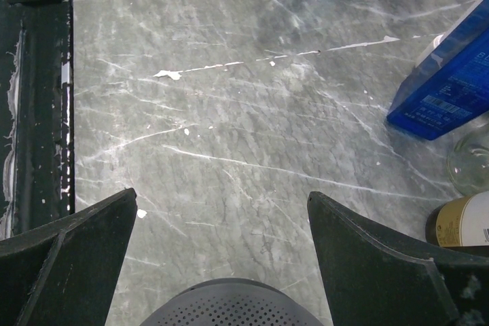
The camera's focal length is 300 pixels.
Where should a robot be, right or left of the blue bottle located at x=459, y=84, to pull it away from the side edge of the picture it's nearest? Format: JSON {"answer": "left"}
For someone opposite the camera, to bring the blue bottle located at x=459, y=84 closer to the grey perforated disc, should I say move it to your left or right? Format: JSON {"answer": "right"}
